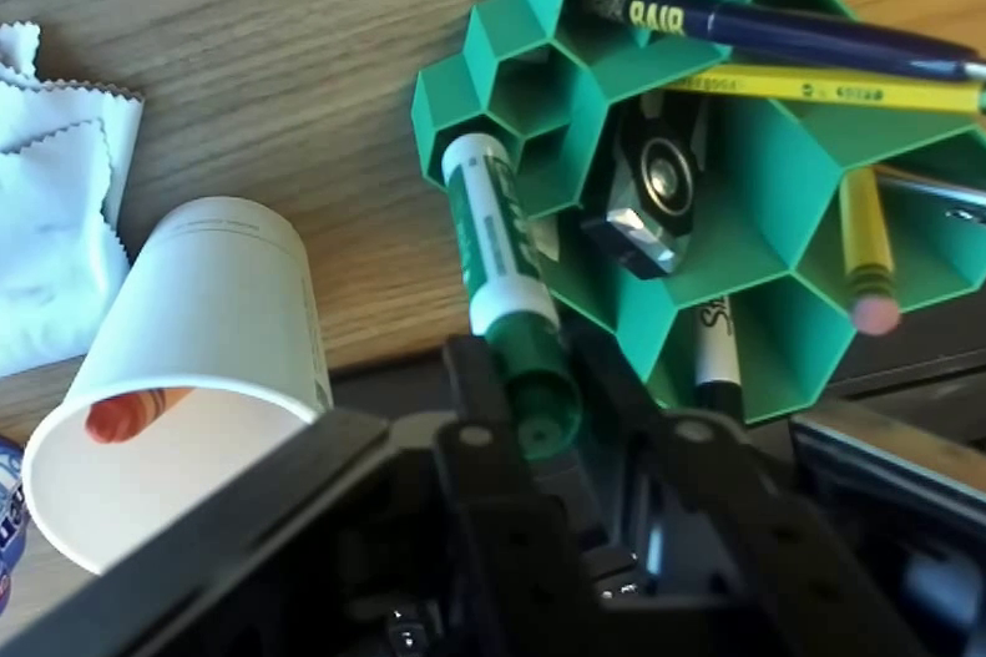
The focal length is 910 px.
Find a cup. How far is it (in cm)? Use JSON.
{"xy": [210, 327], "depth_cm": 23.5}
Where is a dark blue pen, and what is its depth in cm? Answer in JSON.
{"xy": [803, 38], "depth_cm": 19.2}
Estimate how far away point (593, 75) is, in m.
0.23
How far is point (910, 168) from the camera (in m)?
0.23
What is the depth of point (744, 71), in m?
0.21
